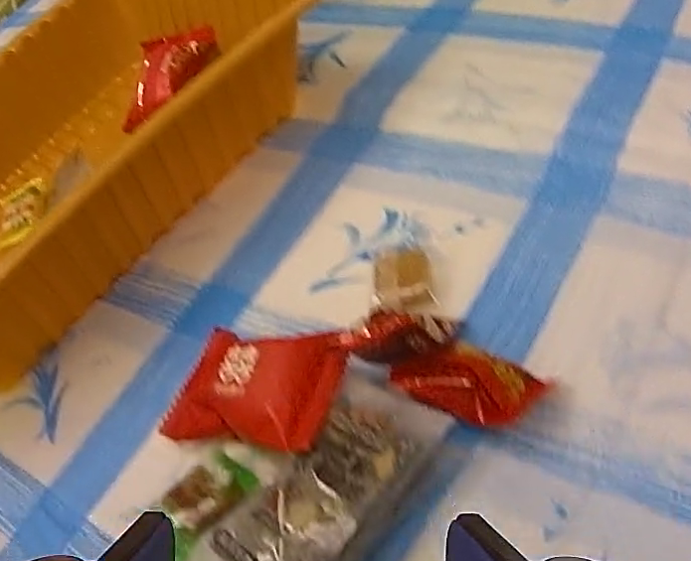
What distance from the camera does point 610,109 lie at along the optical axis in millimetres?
318

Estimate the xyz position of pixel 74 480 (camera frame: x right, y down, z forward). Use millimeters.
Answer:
(-107, 78, 272)

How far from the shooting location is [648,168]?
28.9 centimetres

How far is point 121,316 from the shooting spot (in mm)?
326

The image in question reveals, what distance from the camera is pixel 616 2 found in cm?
37.6

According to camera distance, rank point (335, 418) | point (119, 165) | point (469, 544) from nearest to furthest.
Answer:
point (469, 544) < point (335, 418) < point (119, 165)

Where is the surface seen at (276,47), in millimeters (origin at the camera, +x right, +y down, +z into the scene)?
(-32, -111, 341)

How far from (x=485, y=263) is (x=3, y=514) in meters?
0.219

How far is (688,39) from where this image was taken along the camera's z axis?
33.7 centimetres

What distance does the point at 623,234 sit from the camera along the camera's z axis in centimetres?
27.1

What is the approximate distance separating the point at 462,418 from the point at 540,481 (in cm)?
3.1

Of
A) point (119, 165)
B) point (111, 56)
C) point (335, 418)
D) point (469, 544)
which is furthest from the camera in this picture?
point (111, 56)

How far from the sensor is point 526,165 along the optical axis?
1.018ft

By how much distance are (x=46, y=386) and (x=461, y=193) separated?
0.659 ft

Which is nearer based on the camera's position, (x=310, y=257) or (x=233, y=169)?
(x=310, y=257)

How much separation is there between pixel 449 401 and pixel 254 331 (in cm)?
9.9

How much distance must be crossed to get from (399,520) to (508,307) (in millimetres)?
89

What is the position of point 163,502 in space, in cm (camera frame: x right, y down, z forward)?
(-6.1, 7.5, 23.9)

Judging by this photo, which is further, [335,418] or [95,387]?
[95,387]

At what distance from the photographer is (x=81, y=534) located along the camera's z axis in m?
0.253

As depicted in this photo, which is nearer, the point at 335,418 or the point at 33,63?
the point at 335,418

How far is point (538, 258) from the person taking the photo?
10.91 inches

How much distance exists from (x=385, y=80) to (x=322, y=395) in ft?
0.665
